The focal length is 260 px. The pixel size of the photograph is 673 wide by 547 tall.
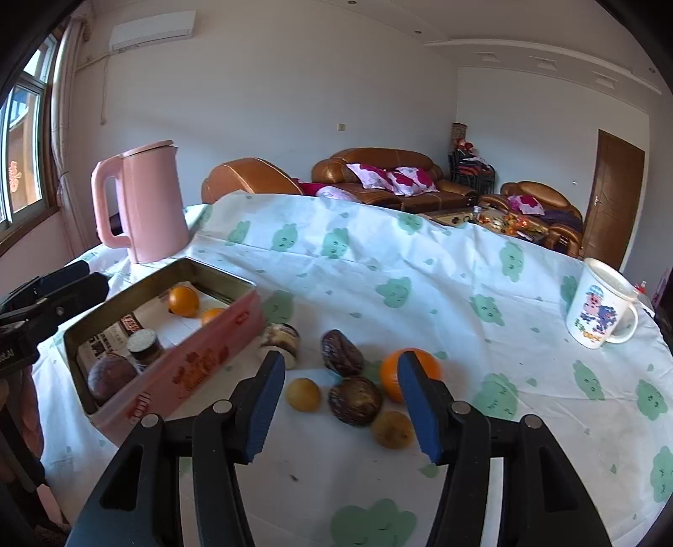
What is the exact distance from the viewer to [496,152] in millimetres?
3238

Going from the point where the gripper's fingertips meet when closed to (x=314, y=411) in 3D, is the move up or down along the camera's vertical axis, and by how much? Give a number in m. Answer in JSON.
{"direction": "down", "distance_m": 0.055}

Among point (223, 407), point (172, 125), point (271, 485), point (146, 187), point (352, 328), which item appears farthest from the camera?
point (172, 125)

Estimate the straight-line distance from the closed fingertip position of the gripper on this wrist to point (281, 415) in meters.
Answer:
0.086

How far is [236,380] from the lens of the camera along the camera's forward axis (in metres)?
0.200

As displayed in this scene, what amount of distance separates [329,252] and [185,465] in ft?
1.129

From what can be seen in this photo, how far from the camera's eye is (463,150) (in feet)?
11.070

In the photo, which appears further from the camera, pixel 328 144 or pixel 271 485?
pixel 328 144

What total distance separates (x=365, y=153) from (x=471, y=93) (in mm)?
2783

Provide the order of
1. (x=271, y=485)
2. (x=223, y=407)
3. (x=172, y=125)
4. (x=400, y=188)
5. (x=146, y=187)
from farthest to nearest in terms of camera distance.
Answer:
(x=400, y=188)
(x=172, y=125)
(x=146, y=187)
(x=271, y=485)
(x=223, y=407)

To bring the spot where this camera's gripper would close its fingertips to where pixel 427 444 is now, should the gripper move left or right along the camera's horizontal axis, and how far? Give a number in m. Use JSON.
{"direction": "right", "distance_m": 0.027}

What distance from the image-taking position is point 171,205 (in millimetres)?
382

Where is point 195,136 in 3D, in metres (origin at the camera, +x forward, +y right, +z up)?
(1.742, -1.288, 1.376)

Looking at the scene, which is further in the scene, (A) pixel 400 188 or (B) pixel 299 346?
(A) pixel 400 188

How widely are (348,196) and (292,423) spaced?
1478 millimetres

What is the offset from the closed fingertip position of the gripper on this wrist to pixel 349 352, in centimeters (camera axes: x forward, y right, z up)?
(7.4, 0.7, -1.4)

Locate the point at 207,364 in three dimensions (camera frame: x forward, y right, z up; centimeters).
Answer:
(19.4, -11.3, -6.4)

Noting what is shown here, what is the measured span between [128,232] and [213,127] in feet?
7.020

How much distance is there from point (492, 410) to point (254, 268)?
0.343 meters

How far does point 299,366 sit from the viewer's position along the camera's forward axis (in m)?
0.217

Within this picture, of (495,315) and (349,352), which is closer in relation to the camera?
(349,352)

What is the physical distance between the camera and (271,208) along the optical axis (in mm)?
458

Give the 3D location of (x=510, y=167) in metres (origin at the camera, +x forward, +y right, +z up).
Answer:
(3.130, 2.743, 1.962)

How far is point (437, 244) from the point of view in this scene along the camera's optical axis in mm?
363

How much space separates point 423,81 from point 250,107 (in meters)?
2.727

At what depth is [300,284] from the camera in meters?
0.327

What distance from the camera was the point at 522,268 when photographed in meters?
0.325
